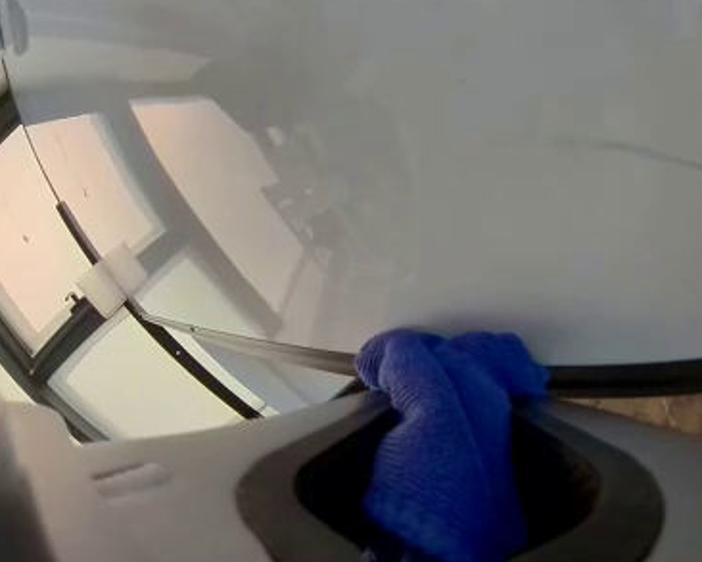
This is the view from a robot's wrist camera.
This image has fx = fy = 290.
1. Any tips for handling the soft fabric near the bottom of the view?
Hold it firmly and keep it bunched so that only soft fabric touches the shiny surface.
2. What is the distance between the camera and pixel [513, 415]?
~8.2 cm
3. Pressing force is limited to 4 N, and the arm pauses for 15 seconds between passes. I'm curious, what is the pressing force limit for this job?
The pressing force is limited to 4 N.
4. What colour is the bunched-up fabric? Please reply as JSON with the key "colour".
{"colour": "blue"}
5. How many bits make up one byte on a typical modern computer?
Eight bits
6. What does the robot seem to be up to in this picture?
It seems to be wiping a shiny, pale surface with a cloth.
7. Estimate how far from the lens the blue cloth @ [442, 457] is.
~7.5 cm
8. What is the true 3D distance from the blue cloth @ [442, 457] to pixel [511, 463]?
~2.8 cm
